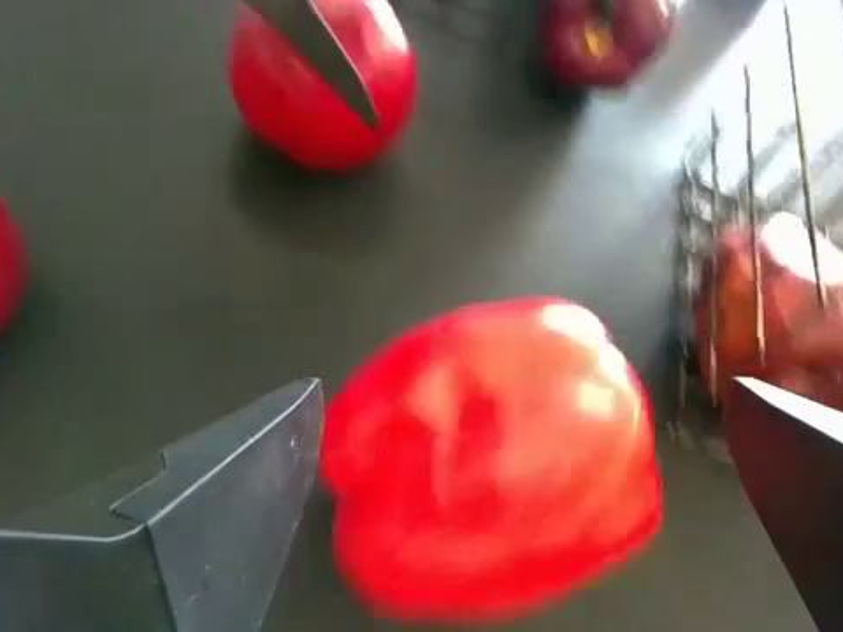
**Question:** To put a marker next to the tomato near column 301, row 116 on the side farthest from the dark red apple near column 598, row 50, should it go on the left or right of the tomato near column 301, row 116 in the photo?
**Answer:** left

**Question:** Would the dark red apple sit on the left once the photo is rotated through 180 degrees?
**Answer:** yes

